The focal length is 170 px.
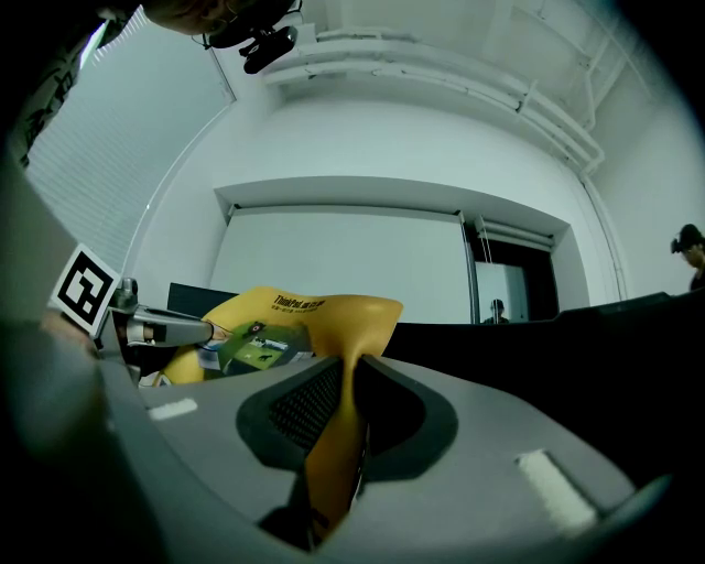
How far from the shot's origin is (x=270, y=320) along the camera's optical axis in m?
0.194

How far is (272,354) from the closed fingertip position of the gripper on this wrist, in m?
0.091

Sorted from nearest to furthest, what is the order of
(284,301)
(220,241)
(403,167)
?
(284,301)
(403,167)
(220,241)

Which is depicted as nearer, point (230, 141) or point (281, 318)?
point (281, 318)

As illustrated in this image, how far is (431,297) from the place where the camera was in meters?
0.651

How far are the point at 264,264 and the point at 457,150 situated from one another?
118.8 cm

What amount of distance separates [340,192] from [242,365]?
762 mm

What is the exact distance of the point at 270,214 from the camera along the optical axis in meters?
0.786

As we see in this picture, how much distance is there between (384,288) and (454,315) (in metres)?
0.320

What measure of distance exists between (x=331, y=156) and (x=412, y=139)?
1.543 ft

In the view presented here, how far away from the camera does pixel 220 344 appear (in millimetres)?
164

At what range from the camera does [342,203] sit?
78.7 centimetres

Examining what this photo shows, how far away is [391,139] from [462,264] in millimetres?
743

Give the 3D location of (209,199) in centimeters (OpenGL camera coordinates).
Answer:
(-76.5, 41.6, -68.2)

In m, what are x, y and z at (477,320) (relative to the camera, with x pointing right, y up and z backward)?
(0.599, -0.205, -0.677)

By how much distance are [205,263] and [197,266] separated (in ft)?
0.164

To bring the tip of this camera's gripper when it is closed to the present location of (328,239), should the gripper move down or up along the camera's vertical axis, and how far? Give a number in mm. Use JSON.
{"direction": "up", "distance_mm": 223}

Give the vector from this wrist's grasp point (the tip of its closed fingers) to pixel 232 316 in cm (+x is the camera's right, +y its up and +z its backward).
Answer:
(-15.6, -0.1, -8.9)

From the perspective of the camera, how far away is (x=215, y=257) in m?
0.785

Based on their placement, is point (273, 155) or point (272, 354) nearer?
point (272, 354)

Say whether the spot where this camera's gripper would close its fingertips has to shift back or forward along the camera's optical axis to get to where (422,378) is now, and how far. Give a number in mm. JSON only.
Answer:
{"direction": "back", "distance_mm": 33}

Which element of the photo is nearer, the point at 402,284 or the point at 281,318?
the point at 281,318

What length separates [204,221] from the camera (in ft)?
2.215

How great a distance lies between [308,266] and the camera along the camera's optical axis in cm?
70.4

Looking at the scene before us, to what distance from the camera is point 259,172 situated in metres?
0.690

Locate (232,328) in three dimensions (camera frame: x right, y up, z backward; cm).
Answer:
(-15.5, -6.7, -18.4)

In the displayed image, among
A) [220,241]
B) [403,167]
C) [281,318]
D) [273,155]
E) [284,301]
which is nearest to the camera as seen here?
[281,318]
